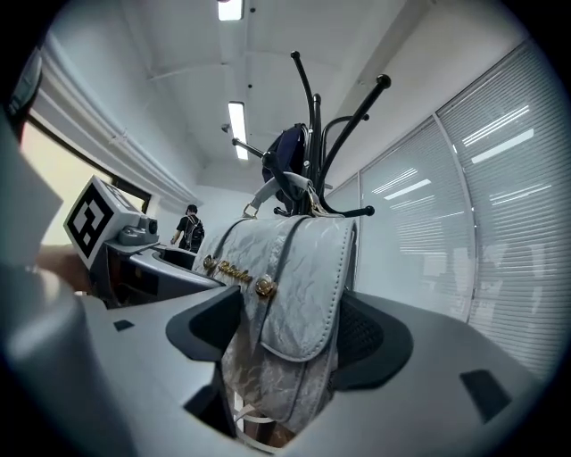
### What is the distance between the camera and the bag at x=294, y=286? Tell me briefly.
Seen from the camera, the bag at x=294, y=286 lies at a depth of 3.1 inches.

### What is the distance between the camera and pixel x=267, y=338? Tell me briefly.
Seen from the camera, pixel x=267, y=338 lies at a depth of 2.8 inches.

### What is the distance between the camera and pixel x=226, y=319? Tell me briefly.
Seen from the camera, pixel x=226, y=319 lies at a depth of 2.6 inches.

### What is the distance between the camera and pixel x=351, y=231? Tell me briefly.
Seen from the camera, pixel x=351, y=231 lies at a depth of 3.4 inches.

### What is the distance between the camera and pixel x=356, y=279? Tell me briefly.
Seen from the camera, pixel x=356, y=279 lies at a depth of 52.6 inches.

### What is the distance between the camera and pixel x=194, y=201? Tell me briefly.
Seen from the camera, pixel x=194, y=201 lies at a depth of 113.6 inches.

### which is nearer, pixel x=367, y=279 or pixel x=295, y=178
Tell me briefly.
Pixel x=367, y=279 and pixel x=295, y=178 differ in depth, and the closer of them is pixel x=295, y=178.

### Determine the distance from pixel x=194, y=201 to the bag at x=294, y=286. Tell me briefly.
The direct distance between pixel x=194, y=201 and the bag at x=294, y=286 works out to 144.0 inches.

